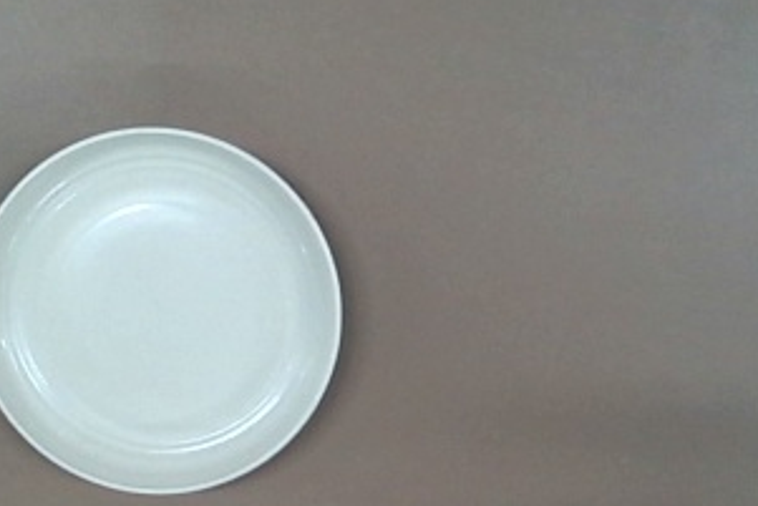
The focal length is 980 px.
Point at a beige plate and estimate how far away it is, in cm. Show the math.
Location: (154, 310)
Edges: (156, 129), (156, 494)
Apparent size = 494 - 129 = 365 px
Physical size ≈ 20.1 cm
Depth = focal length × physical size / apparent size = 980 × 20.1 / 365 = 54.0 cm
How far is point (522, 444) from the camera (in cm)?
56.4
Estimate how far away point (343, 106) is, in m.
0.528
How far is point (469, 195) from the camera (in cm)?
53.7
